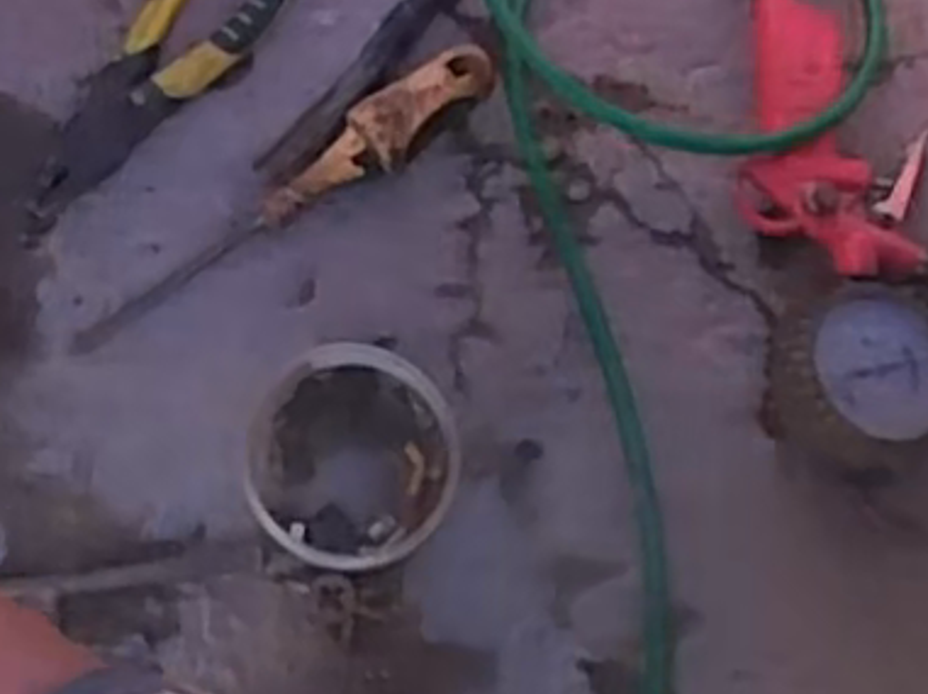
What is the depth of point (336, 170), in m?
0.62
